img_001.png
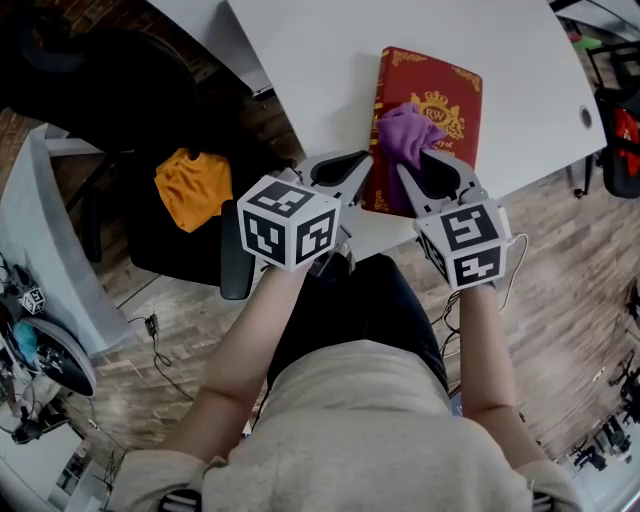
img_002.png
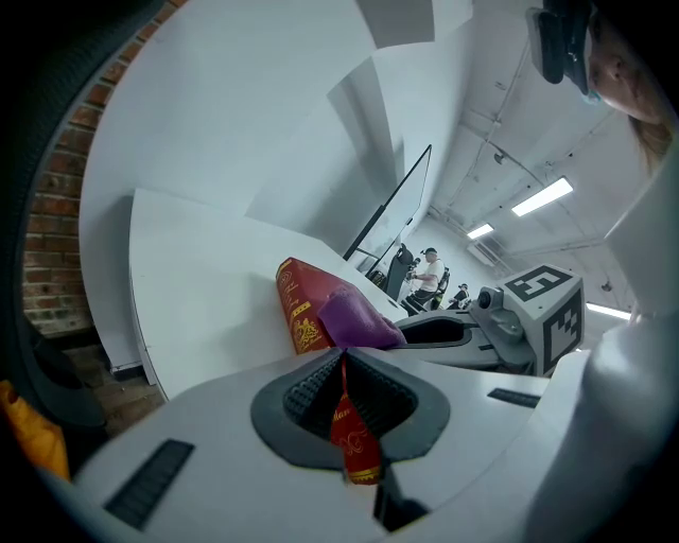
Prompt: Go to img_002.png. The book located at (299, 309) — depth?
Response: 0.169 m

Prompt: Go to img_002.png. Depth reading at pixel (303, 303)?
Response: 0.172 m

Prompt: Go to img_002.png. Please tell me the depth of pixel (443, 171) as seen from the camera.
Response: 2.578 m

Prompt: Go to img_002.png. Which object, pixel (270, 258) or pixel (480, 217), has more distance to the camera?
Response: Pixel (480, 217)

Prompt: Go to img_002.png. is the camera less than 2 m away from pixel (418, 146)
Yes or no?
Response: Yes

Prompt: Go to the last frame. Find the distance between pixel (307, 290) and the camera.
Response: 0.195 m

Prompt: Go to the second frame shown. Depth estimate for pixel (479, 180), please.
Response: 2.235 m

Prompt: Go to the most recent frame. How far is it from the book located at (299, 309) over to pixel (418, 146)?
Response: 1.552 m

